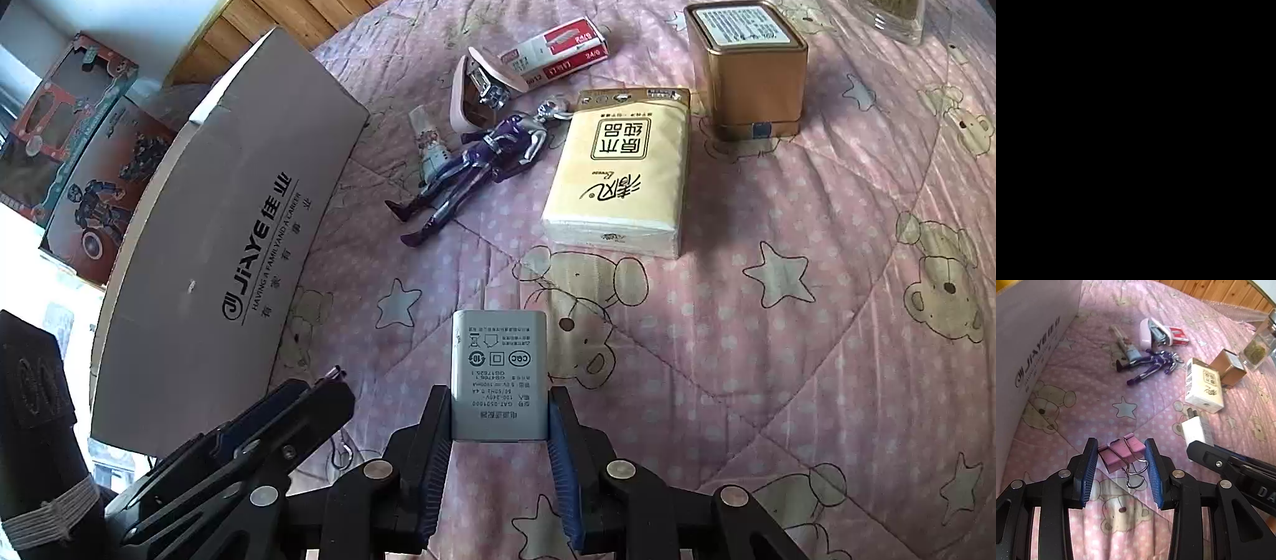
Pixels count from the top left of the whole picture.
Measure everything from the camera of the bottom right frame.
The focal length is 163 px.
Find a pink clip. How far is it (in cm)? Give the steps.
Position in the image: (1119, 456)
Edges: (1102, 461), (1143, 443)
Span in the image = √((1143 - 1102)² + (461 - 443)²) = 45 px
True span ≈ 3.3 cm
Distance from the camera = focal length · true span / span in the image = 163 · 3.3 / 45 = 12.0 cm
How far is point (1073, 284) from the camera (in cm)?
17.2
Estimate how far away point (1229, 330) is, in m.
0.425
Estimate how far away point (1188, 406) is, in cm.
20.4
